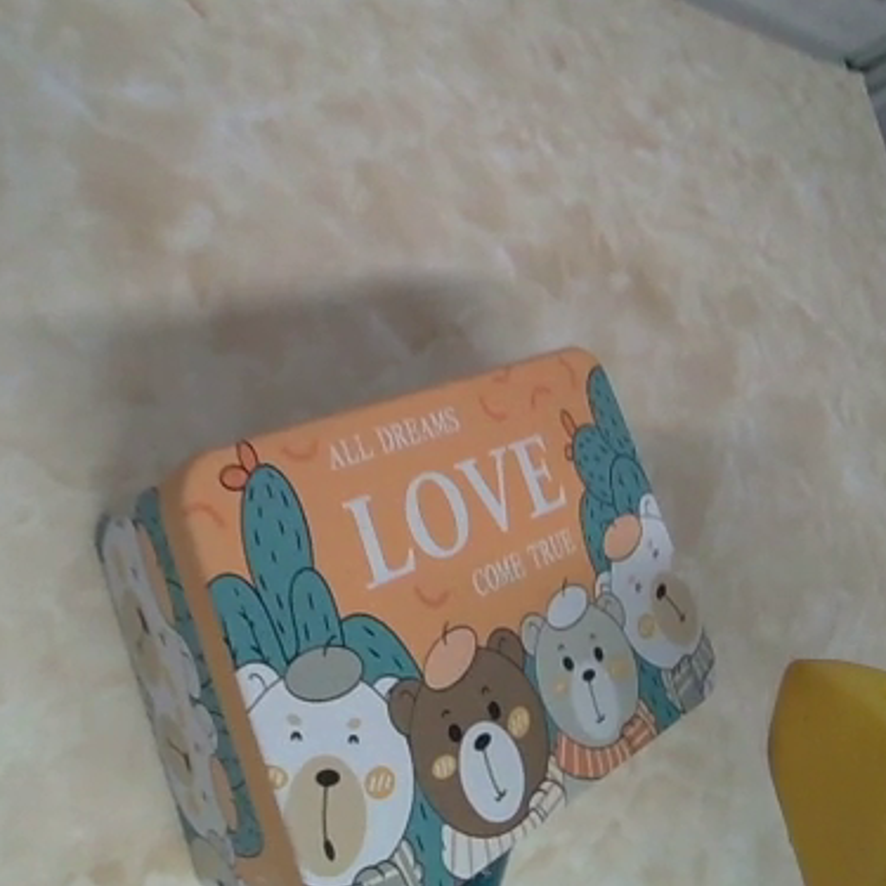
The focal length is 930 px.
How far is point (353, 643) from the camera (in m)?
0.246
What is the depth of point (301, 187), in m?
0.381
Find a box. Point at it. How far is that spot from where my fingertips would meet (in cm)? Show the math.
Where the fingertips would meet: at (370, 703), depth ≈ 9.4 cm
Box: at (426, 594), depth ≈ 26.4 cm
Forward = object depth - fingertip depth = 26.4 - 9.4 = 17.0 cm
Right of the fingertips ≈ 1.7 cm
Down from the fingertips ≈ 3.1 cm
Total distance = √(forward² + right² + down²) = √(17.0² + 1.7² + 3.1²) = 17.4 cm
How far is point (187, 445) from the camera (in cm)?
31.8
